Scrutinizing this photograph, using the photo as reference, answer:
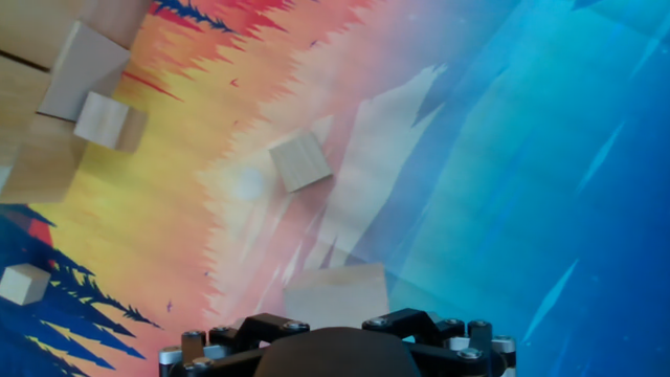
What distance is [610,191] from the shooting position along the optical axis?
0.311 m

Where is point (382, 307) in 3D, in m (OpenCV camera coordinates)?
(0.024, 0.062, 0.262)

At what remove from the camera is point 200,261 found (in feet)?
1.092

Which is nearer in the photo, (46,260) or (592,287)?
(592,287)

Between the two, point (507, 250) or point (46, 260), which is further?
point (46, 260)

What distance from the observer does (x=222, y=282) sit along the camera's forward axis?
13.06 inches

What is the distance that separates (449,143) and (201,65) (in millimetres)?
180

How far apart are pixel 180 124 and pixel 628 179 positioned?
0.304m

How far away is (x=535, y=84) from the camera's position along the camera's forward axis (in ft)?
1.030

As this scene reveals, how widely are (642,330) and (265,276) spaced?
0.253 metres

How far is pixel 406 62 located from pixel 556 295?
0.607 ft

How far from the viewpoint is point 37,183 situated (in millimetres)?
307

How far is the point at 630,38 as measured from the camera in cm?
30.9

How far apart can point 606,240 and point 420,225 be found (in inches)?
4.77

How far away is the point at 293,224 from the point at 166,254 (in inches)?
3.66

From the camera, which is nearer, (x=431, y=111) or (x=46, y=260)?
(x=431, y=111)

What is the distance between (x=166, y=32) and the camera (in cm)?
33.3

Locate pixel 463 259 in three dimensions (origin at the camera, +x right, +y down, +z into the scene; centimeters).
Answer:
(8.4, 4.3, 31.9)

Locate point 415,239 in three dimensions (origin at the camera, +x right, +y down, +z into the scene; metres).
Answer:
(0.052, 0.030, 0.321)

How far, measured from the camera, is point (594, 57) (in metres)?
0.311

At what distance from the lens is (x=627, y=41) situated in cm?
30.9
